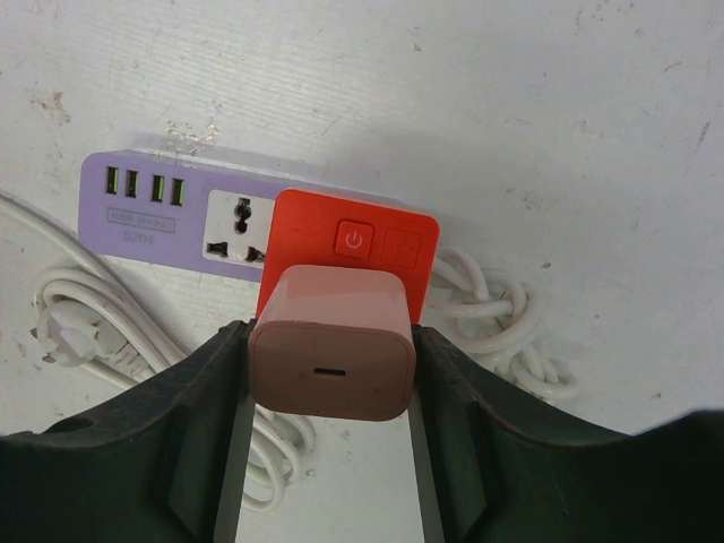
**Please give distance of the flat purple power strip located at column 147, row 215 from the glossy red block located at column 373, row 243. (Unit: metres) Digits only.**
0.118

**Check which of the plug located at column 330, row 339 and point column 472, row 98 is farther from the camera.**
point column 472, row 98

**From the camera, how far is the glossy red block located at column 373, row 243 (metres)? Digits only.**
0.179

